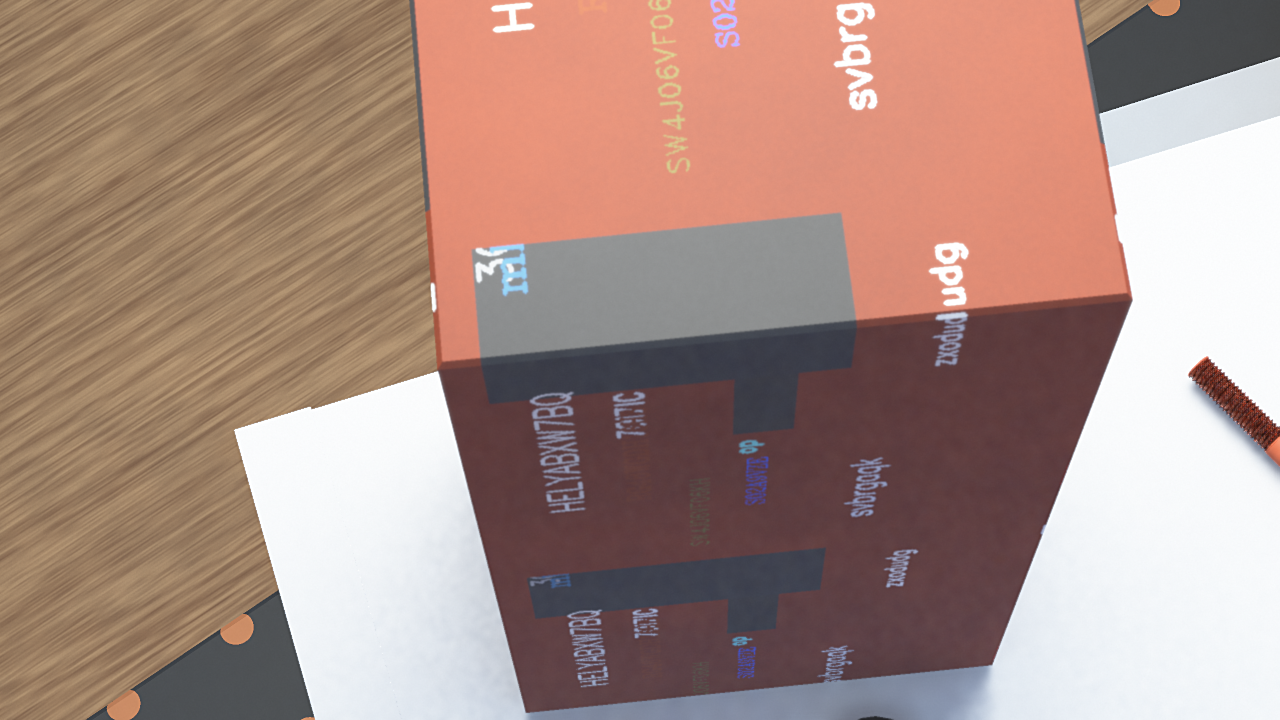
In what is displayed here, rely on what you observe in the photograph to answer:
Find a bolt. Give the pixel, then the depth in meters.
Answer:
[1238,406], 0.530 meters

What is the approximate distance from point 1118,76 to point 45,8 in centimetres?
102.1

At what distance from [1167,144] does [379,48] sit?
91.6 centimetres

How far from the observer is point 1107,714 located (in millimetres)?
514

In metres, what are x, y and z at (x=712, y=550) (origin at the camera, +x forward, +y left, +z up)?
(0.430, -0.012, -0.031)

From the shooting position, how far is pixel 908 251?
349 mm

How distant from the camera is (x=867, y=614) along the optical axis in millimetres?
475

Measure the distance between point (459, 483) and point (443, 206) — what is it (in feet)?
0.61

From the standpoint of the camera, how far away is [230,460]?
5.394ft

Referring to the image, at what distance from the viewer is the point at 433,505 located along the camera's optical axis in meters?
0.53

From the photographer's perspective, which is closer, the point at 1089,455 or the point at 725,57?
the point at 725,57

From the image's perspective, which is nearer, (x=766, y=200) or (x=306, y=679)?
(x=766, y=200)

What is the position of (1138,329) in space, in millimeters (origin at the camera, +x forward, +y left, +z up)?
(544, -102, 6)

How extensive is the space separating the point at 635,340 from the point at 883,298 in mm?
33

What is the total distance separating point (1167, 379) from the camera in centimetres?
53.9

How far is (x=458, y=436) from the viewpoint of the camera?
369mm

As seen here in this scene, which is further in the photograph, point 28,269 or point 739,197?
point 28,269

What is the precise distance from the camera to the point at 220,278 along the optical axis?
1.69 metres
